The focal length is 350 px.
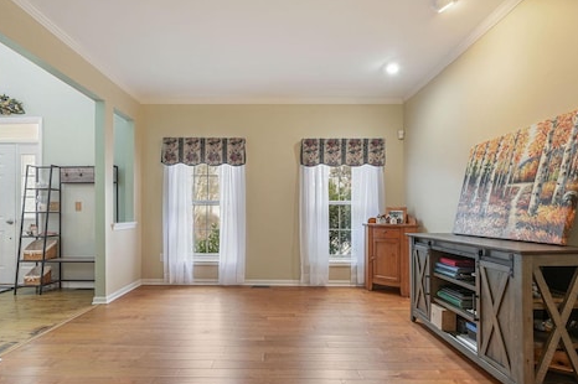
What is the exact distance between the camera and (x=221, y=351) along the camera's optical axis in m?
2.60

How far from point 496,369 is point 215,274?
12.3ft

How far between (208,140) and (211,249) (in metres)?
1.63

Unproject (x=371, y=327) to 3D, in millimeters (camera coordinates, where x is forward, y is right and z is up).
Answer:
(3238, 765, -1285)

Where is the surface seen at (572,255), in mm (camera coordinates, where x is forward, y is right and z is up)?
(1955, 1530, -353)

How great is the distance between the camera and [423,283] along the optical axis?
10.6 feet

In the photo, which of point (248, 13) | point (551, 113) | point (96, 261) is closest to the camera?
point (551, 113)

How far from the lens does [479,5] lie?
3.01 meters

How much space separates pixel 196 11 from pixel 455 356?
11.3 feet

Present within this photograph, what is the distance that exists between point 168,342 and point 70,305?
191 centimetres

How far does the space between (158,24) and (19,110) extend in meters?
3.21

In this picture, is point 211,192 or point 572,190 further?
point 211,192

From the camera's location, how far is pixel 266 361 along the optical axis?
243 centimetres

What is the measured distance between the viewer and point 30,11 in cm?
279

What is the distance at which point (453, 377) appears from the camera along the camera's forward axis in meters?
2.28

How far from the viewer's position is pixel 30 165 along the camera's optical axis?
4746 mm

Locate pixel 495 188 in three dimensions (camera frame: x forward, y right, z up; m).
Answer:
(2.87, 1.64, 0.02)

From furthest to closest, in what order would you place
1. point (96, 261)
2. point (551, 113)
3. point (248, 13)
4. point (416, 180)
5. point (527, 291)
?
point (416, 180), point (96, 261), point (248, 13), point (551, 113), point (527, 291)

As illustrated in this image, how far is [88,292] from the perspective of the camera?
4.52 meters

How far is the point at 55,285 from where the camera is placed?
4.70m

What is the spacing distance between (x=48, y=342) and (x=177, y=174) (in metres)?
2.79

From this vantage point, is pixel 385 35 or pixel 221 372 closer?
pixel 221 372

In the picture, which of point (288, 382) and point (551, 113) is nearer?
point (288, 382)
